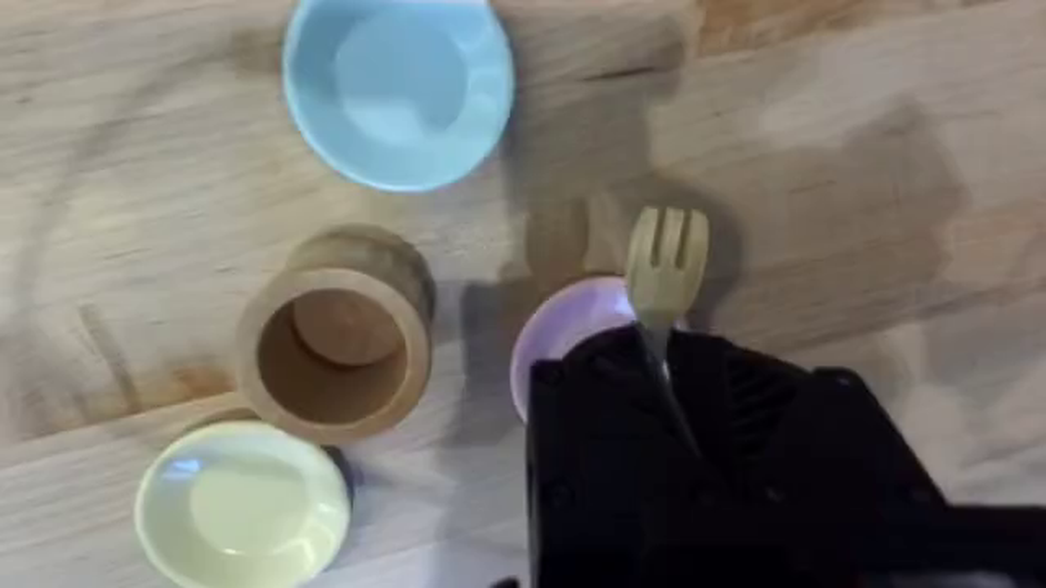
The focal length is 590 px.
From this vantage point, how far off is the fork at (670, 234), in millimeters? about 189 millimeters
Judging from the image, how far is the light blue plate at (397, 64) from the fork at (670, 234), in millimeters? about 114 millimeters
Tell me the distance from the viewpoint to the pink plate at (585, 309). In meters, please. about 0.241 meters
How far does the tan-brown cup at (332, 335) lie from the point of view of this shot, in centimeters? about 22.6 centimeters
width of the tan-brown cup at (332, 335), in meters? about 0.055 meters
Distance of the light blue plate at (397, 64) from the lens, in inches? about 8.4 inches
